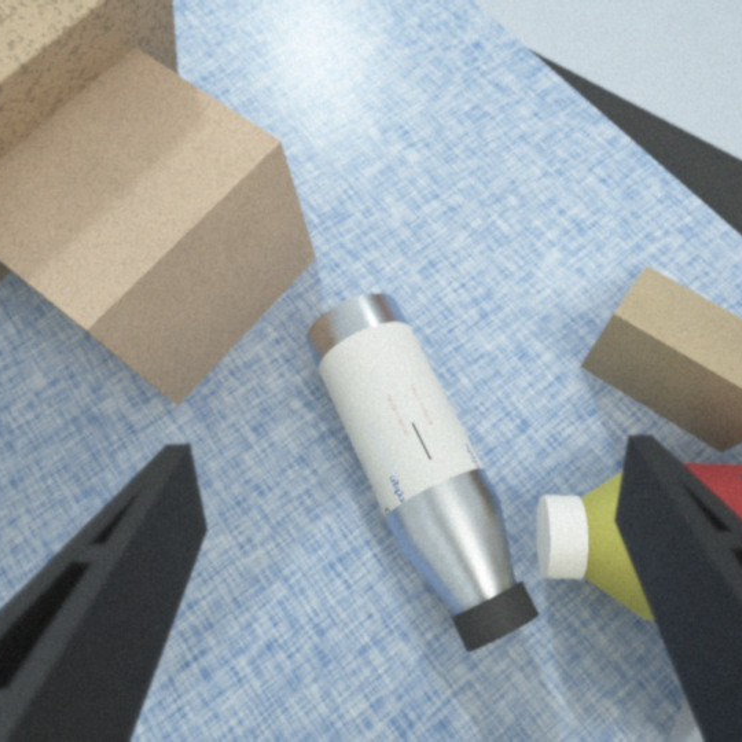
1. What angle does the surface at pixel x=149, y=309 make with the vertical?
About 0°
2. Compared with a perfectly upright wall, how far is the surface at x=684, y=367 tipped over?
About 0°
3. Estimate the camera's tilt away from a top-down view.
About 21°
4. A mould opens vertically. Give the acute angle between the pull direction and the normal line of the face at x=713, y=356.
About 41°
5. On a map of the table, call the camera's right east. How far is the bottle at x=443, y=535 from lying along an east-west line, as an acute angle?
About 66°
